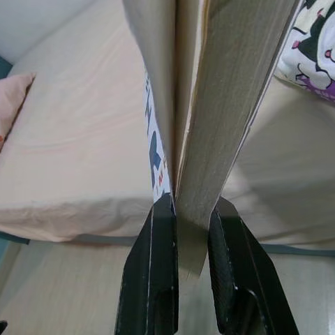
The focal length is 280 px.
(1) Please tell me the depth of the point at x=305, y=209 as seen from the camera. [centimetres] Round it. Leave out the unit.
Solution: 37
(2) From the camera, how far is the point at x=304, y=319, in centimetres? Round it. Leave out the unit.
Solution: 64
(3) Distance of the point at x=65, y=96 from the lens, in centimetres? Round it. Leave out the unit.
Solution: 93
(4) the camera and the point at x=49, y=126 less than 50 centimetres apart? Answer yes or no.
Solution: no
(5) Does the point at x=173, y=212 lie beyond 5 centimetres of the camera? Answer yes or no.
Solution: yes
(6) Please determine whether the point at x=108, y=130 is closer to the camera than the point at x=259, y=90. Answer yes or no.
Solution: no
